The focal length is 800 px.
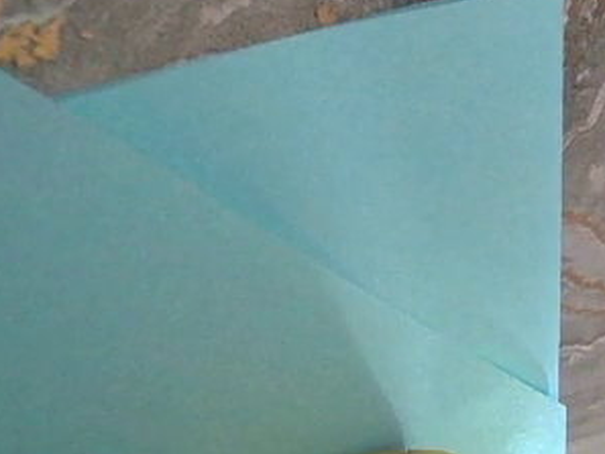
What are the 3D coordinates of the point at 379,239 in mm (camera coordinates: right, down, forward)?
(8, 1, 81)

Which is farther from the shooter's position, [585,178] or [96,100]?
[585,178]

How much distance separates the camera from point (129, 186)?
2.53 inches

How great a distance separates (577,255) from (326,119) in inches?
1.95

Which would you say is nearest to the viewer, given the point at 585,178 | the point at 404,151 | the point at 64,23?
the point at 64,23

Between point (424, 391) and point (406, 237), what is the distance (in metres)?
0.019

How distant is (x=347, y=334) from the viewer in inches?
3.21

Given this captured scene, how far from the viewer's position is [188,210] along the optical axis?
0.068m

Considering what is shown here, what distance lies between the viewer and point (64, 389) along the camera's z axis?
0.067 m

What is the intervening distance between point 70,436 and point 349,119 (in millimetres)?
36

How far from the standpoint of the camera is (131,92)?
61 millimetres

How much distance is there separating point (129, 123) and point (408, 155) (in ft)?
0.096

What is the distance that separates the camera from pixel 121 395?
0.070m

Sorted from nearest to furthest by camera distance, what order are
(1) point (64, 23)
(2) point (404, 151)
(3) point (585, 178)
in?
(1) point (64, 23), (2) point (404, 151), (3) point (585, 178)

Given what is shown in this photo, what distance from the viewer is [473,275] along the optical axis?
90 mm

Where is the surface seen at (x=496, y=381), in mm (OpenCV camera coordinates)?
(24, 19, 97)

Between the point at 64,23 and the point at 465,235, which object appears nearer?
the point at 64,23

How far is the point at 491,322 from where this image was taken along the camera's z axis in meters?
0.094

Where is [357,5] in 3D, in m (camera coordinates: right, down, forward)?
(0.005, -0.020, 0.072)

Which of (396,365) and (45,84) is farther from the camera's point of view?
(396,365)

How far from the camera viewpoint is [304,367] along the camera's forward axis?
0.080 m

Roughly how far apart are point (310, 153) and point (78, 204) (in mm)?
21

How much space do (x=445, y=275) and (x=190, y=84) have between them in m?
0.038
